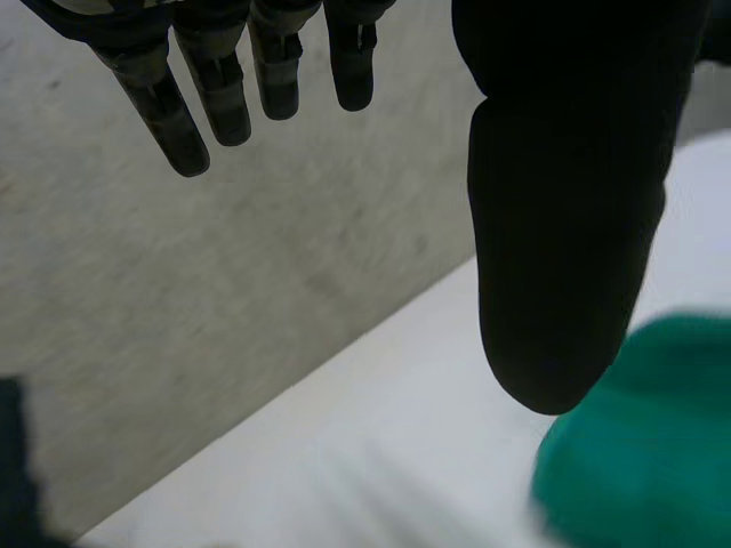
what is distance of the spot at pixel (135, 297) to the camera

It's roughly 57.5 cm from the lens.

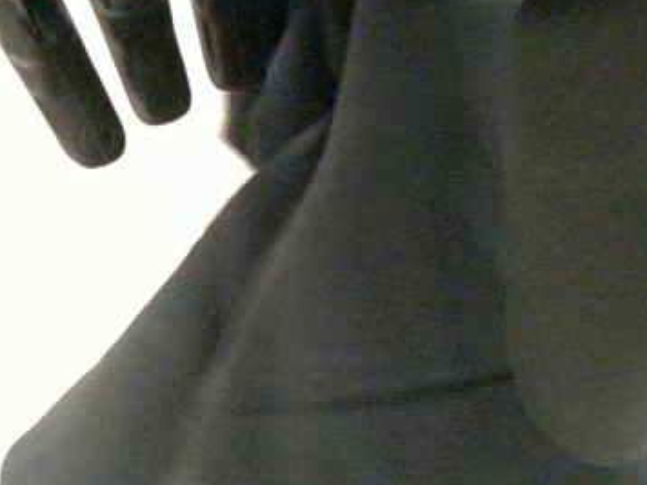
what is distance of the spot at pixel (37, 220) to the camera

It's roughly 66.1 cm from the lens.

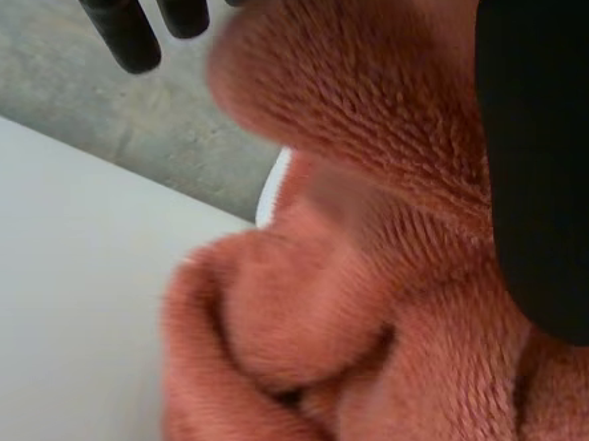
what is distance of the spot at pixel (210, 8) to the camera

It's roughly 47.1 cm from the lens.

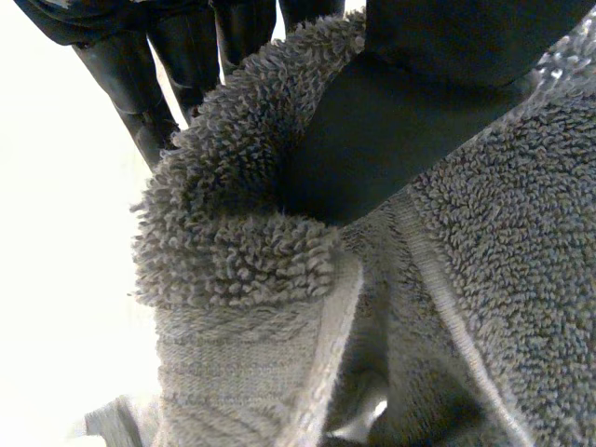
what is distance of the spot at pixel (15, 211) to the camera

It's roughly 51.1 cm from the lens.

